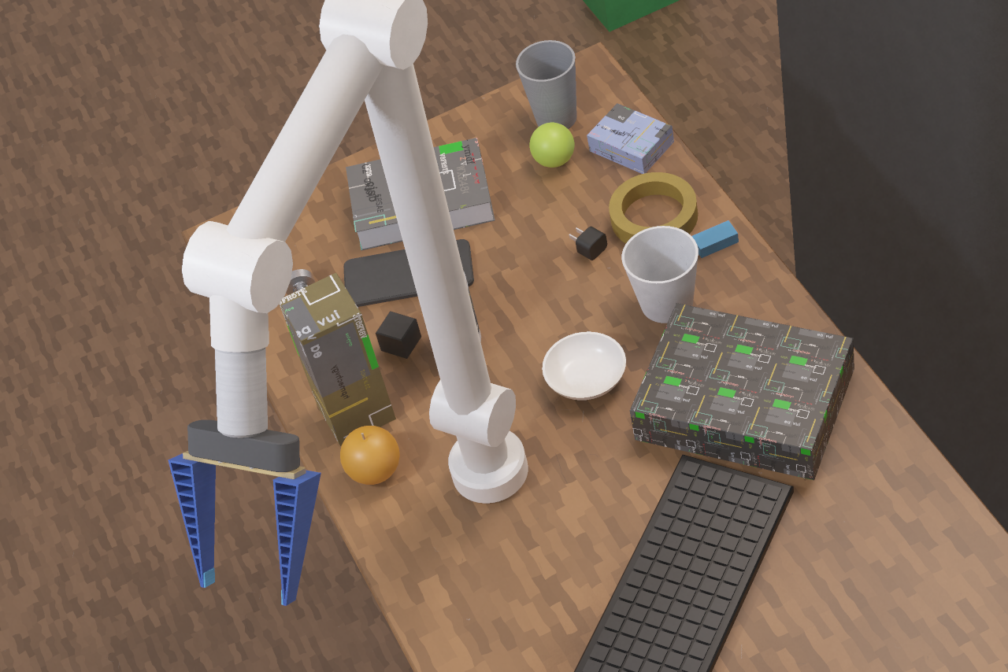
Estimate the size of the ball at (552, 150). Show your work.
Actual size ≈ 5.5 cm
Edges: (552, 123), (552, 167)
Size in pixels = 167 - 123 = 44 px
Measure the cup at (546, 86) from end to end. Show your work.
Actual size ≈ 10.4 cm
Edges: (545, 40), (547, 122)
Size in pixels = √((547 - 545)² + (122 - 40)²) = 82 px
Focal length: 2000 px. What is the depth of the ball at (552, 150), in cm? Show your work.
Depth = focal length · actual size / size in pixels = 2000 · 5.5 / 44 = 250.0 cm
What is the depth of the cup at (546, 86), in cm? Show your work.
Depth = focal length · actual size / size in pixels = 2000 · 10.4 / 82 = 253.7 cm
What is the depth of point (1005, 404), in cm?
267.9
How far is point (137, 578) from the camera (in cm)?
318.5
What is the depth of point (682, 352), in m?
2.25
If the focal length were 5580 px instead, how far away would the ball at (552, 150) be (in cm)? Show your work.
Depth = focal length · actual size / size in pixels = 5580 · 5.5 / 44 = 697.5 cm
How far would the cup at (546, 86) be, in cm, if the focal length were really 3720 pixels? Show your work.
Depth = focal length · actual size / size in pixels = 3720 · 10.4 / 82 = 471.8 cm
